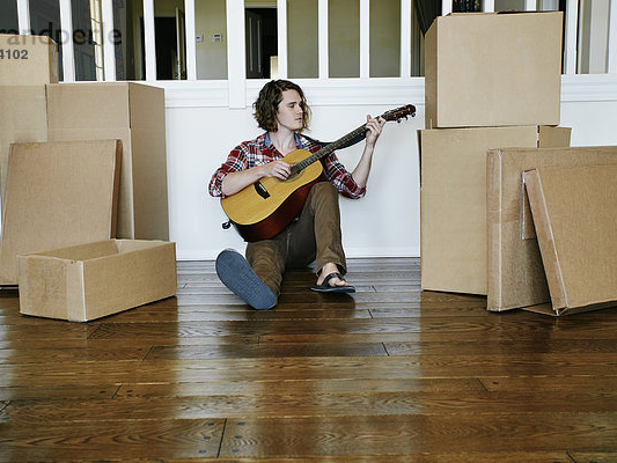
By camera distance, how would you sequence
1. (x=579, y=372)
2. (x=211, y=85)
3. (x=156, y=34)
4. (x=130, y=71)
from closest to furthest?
(x=579, y=372)
(x=211, y=85)
(x=130, y=71)
(x=156, y=34)

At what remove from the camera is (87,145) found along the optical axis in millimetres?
2226

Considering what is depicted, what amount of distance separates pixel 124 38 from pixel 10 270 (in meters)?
4.50

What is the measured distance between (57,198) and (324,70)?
4.11 feet

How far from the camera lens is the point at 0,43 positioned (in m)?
2.28

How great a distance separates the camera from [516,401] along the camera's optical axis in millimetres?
1114

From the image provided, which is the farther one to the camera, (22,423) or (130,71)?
(130,71)

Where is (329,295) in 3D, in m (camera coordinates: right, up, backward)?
(0.07, -0.21, -1.99)

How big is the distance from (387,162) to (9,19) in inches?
171

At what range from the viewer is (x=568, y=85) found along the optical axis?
8.79 ft

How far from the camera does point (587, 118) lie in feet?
8.89

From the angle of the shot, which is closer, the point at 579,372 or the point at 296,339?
the point at 579,372

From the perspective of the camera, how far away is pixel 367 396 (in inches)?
44.7

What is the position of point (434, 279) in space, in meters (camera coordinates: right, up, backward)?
(0.41, -0.16, -2.04)

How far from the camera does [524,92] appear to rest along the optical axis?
74.7 inches

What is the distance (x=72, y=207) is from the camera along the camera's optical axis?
85.7 inches

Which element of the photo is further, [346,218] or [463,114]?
[346,218]

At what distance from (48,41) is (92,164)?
527 millimetres

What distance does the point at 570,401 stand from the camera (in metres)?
1.11

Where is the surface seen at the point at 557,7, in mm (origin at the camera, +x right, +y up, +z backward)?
(1454, 1309, -3654)

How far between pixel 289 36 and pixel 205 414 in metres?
6.02

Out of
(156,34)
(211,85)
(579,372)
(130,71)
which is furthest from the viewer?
(156,34)

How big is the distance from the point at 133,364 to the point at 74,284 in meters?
0.44
